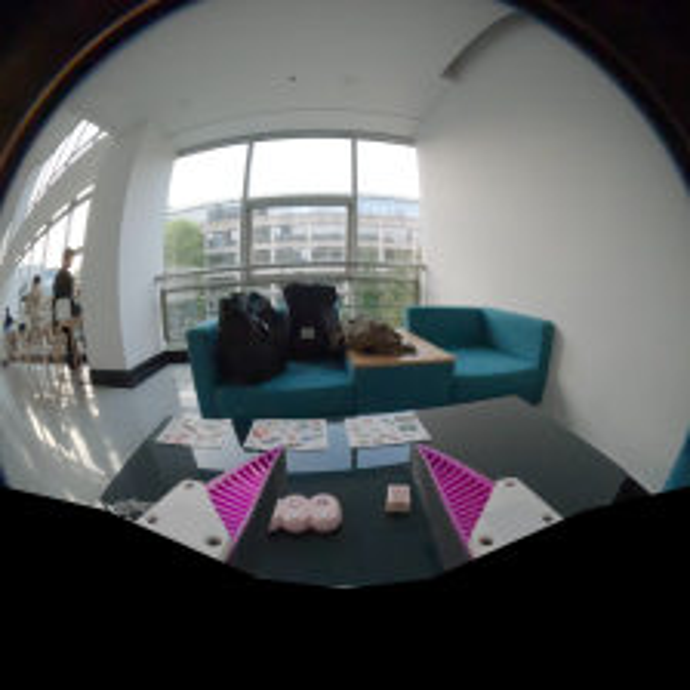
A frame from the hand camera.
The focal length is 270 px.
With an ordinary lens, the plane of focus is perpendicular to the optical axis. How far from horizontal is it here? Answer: 76 deg.
